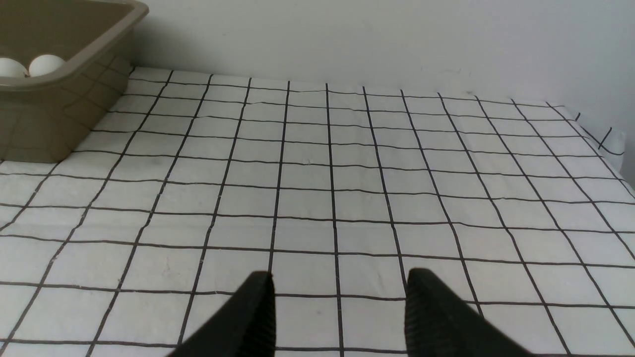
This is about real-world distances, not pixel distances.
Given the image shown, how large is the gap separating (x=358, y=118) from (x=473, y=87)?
0.632 feet

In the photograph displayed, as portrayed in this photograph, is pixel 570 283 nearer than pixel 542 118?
Yes

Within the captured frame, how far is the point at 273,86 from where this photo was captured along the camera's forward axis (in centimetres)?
61.4

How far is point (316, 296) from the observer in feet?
1.063

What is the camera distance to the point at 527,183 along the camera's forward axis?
18.65 inches

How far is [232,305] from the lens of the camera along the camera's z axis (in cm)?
9.5

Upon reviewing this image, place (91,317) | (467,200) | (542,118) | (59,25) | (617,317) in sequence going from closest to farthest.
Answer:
(91,317)
(617,317)
(467,200)
(59,25)
(542,118)

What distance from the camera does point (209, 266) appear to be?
33.7 centimetres

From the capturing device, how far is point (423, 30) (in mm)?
592

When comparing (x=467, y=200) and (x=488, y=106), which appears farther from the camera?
(x=488, y=106)

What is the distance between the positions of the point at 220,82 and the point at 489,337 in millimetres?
579

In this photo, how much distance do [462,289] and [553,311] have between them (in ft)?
0.217

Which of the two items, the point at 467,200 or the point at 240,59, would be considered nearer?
the point at 467,200

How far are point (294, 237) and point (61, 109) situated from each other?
0.235 m

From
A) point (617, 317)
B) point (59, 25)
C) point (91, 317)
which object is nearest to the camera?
point (91, 317)

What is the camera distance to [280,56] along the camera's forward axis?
614 millimetres

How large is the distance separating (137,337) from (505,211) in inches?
13.02

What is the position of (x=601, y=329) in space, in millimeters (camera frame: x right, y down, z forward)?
(197, 103, 324)

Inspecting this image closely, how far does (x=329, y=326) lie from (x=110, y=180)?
0.247 meters

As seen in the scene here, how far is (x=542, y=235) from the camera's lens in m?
0.404

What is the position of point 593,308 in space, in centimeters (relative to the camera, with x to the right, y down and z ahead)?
(20.0, 9.1, 34.0)

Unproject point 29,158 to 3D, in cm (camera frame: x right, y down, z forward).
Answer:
(-27.1, -2.6, 41.2)

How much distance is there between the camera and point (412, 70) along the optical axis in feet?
2.052
